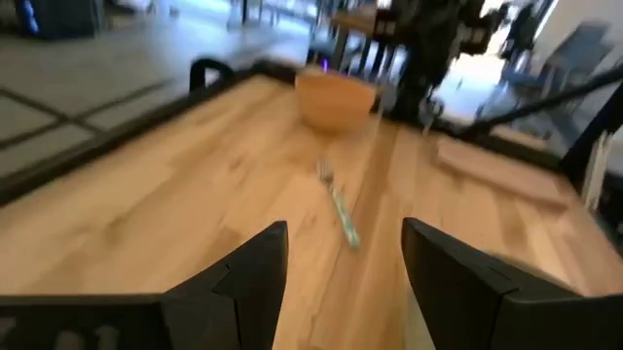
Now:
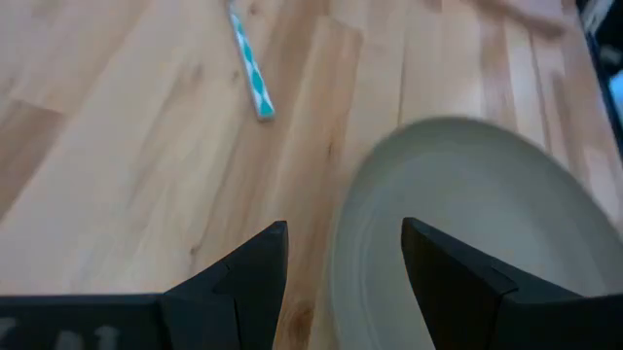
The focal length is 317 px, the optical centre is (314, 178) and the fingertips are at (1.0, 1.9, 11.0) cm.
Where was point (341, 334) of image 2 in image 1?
out of view
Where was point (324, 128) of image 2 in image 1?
[391, 255]
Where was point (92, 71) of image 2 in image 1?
[259, 215]
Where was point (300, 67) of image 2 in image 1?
[373, 220]
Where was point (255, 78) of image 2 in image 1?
[347, 223]
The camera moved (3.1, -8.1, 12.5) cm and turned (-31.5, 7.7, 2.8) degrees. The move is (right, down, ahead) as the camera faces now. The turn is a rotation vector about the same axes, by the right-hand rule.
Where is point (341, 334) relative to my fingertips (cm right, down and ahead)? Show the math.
Same point in image 1: out of view, so can't triangulate
Depth ≈ 18.9 cm
Right of the camera = (x − centre x) × depth ÷ focal length = (341 − 314) × 18.9 ÷ 317 = 1.6 cm
Down from the camera = (y − centre y) × depth ÷ focal length = (334 − 178) × 18.9 ÷ 317 = 9.3 cm
From the fingertips = (right, down, depth) − fingertips = (1.6, 9.3, 18.9) − (1.0, 1.9, 11.0) = (0.6, 7.4, 7.9) cm
Would the fingertips close on that exact spot? no
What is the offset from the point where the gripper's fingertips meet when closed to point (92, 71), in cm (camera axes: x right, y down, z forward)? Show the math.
Same point in image 1: (259, 215)
Lens distortion: small
With the camera's turn undone = (259, 215) rotated by (31.5, -7.7, -2.8) degrees = (203, 33)
Disparity in x = 203 − 92 = 111 px
Pixels from centre = 203 − 314 = -111 px
Depth = (focal length × move right − pixels from centre × move ahead) ÷ disparity = (317 × 3.1 − (-111) × 12.5) ÷ 111 = (982.7 − (-1387.5)) ÷ 111 = 2370.2 ÷ 111 = 21.4 cm
Right of the camera ≈ -15.2 cm
Down from the camera ≈ -7.4 cm
From the fingertips = (right, down, depth) − fingertips = (-15.2, -7.4, 21.4) − (1.0, 1.9, 11.0) = (-16.2, -9.3, 10.4) cm
Would the fingertips close on that exact spot? no
